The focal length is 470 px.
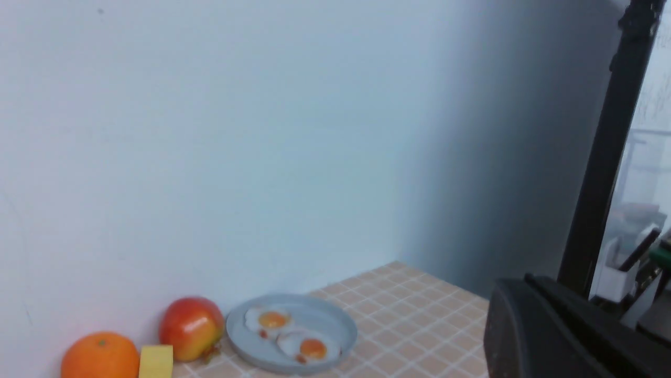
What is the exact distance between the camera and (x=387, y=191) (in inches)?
36.72

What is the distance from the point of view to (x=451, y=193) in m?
1.13

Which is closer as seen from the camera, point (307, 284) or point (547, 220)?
point (307, 284)

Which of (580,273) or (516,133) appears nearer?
(580,273)

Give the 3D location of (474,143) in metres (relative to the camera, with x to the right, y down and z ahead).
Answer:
(0.327, -0.123, 1.141)

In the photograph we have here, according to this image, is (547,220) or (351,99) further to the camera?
(547,220)

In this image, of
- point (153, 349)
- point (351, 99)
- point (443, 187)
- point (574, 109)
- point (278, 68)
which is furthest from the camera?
point (574, 109)

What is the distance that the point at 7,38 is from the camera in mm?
425

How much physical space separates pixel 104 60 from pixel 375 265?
0.64 meters

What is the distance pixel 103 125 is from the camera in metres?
0.51

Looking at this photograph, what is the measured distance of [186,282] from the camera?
2.095 ft

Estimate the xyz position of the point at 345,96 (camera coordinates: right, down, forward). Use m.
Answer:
(0.011, -0.160, 0.770)

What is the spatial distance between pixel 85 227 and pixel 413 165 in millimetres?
632

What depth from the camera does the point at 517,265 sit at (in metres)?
1.62

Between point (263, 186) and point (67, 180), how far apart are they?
26.4cm

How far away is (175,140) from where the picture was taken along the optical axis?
1.879 ft

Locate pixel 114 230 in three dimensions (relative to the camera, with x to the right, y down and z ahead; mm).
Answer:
(-257, 41, 546)

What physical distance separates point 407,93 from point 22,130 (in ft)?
2.06

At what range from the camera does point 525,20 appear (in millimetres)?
1159

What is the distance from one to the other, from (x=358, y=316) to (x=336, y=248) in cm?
13.9

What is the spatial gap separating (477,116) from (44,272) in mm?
923

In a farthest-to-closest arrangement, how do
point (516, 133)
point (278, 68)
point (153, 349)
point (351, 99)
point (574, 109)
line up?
point (574, 109) → point (516, 133) → point (351, 99) → point (278, 68) → point (153, 349)

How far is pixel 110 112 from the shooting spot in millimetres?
508
